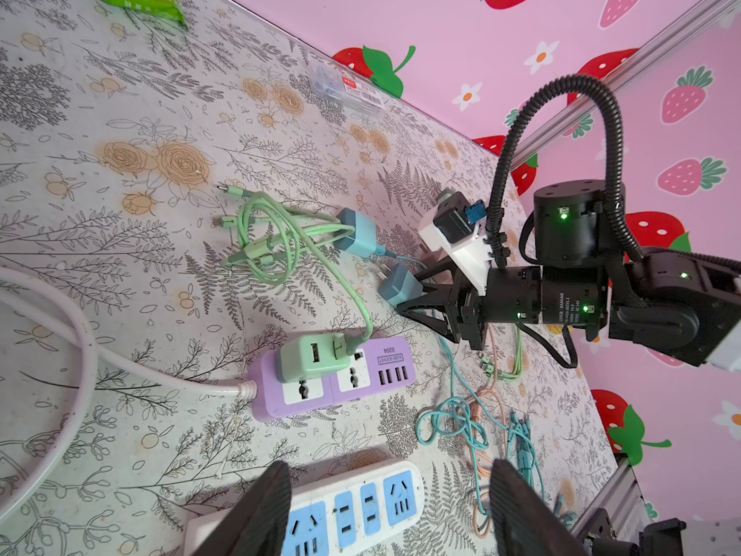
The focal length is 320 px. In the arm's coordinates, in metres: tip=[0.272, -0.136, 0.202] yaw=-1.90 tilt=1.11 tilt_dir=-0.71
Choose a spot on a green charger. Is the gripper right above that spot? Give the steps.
Green charger: at (313, 359)
Going straight down, the gripper lands at: (226, 485)
Offset right in the picture ≈ 0.022 m
Offset up in the picture ≈ 0.072 m
Picture right, in the arm's axes = (cos(yaw), sin(yaw)) = (cos(-1.90), sin(-1.90)) = (-0.323, -0.946)
Picture up, in the arm's axes = (-sin(yaw), cos(yaw)) = (0.946, -0.323)
Move = offset right × picture right + offset up × picture up = 0.022 × (-0.323, -0.946) + 0.072 × (0.946, -0.323) = (0.061, -0.044) m
Goal = tip + move = (0.272, -0.136) + (0.061, -0.044) = (0.333, -0.180) m
Length of the move = √(0.061² + (-0.044)²) = 0.075 m
Lined up (within 0.02 m)? 0.075 ≥ 0.02, so no
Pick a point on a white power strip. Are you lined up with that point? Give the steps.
White power strip: at (354, 514)
Going straight down, the gripper lands at: (226, 485)
Offset right in the picture ≈ 0.093 m
Offset up in the picture ≈ -0.019 m
Picture right, in the arm's axes = (cos(yaw), sin(yaw)) = (cos(-1.90), sin(-1.90)) = (-0.323, -0.946)
Picture up, in the arm's axes = (-sin(yaw), cos(yaw)) = (0.946, -0.323)
Move = offset right × picture right + offset up × picture up = 0.093 × (-0.323, -0.946) + (-0.019) × (0.946, -0.323) = (-0.048, -0.082) m
Goal = tip + move = (0.272, -0.136) + (-0.048, -0.082) = (0.224, -0.218) m
Length of the move = √((-0.048)² + (-0.082)²) = 0.095 m
Lined up (within 0.02 m)? 0.095 ≥ 0.02, so no
